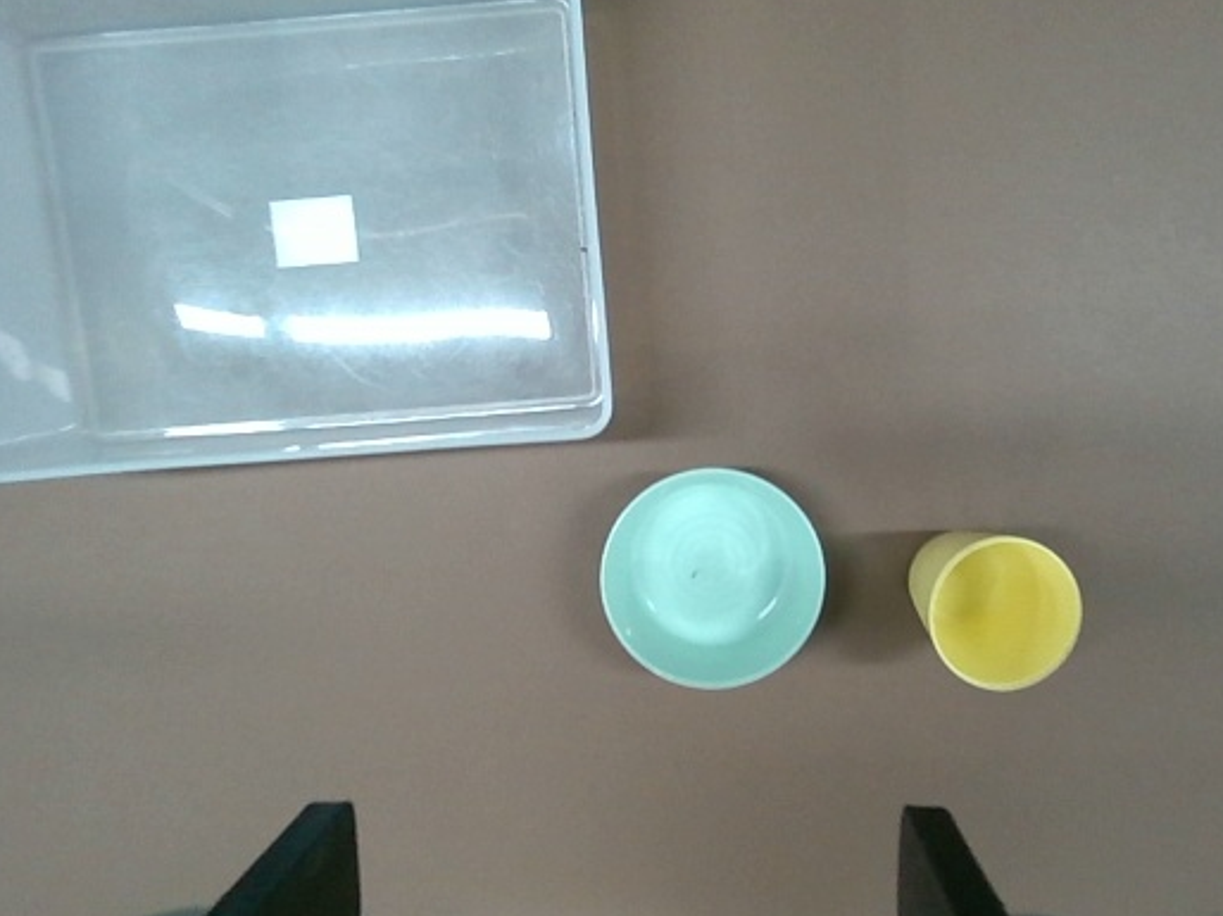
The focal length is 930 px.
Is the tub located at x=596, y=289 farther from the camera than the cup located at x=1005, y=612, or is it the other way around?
The cup, by depth.
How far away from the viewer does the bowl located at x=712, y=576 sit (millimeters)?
It's 535 millimeters away.
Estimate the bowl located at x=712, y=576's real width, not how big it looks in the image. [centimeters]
Just about 12.4 centimeters.
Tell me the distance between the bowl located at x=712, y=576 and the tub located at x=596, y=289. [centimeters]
approx 18.4 centimeters
